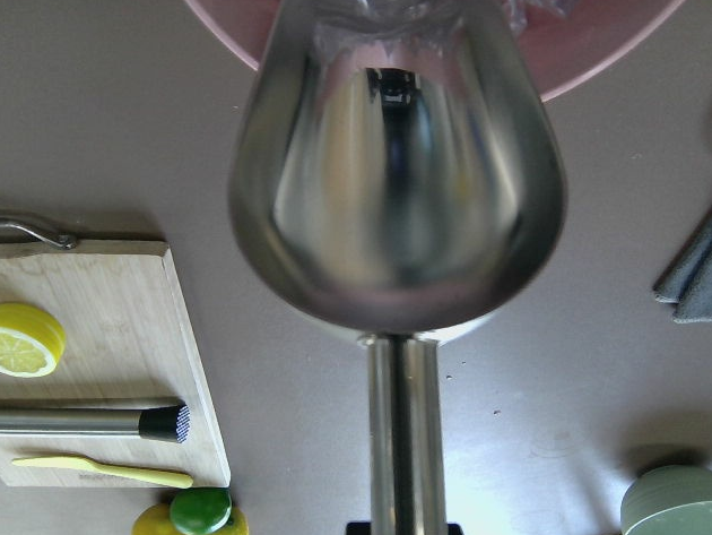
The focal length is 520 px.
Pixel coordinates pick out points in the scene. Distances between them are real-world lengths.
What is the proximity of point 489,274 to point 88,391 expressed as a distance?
419 millimetres

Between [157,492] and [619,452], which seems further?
[157,492]

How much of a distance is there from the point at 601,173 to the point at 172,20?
0.877ft

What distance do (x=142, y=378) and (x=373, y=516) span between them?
383mm

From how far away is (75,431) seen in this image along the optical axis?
0.447 meters

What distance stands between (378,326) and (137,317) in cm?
31.3

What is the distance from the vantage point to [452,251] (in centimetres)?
13.9

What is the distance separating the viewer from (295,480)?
0.590m

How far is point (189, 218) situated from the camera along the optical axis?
352 mm

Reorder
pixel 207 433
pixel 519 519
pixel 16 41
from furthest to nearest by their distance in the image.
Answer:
1. pixel 519 519
2. pixel 207 433
3. pixel 16 41

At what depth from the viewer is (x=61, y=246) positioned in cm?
34.9

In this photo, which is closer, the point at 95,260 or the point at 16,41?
the point at 16,41

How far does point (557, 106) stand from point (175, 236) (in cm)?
25.9

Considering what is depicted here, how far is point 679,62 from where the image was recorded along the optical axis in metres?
0.285

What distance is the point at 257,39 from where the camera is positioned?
0.622 ft

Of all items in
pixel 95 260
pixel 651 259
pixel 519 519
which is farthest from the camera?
pixel 519 519

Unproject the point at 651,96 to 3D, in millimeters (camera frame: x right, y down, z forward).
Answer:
(170, -98, 298)

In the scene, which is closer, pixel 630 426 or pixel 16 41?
pixel 16 41

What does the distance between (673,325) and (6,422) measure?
1.853 feet

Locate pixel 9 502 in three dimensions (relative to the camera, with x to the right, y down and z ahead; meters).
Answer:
(-0.412, 0.280, 0.619)

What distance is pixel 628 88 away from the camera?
0.969 ft

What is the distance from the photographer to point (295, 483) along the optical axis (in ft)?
1.956

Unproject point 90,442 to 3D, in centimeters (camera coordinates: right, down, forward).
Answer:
(-25.3, 16.7, 50.0)
